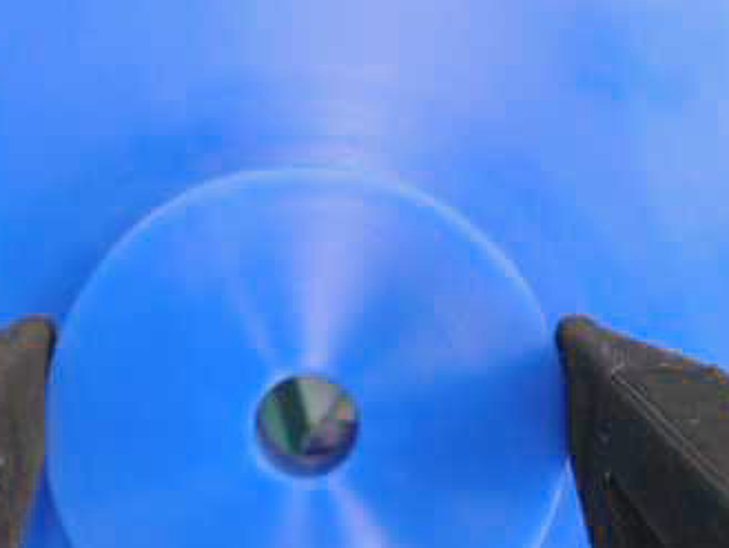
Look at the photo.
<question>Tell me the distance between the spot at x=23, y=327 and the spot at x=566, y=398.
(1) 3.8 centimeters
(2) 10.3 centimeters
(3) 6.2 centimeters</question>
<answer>3</answer>
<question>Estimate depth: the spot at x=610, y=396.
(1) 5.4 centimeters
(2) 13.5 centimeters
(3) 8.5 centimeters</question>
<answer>2</answer>
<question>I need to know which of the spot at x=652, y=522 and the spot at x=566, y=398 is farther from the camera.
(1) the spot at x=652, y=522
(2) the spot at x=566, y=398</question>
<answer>2</answer>
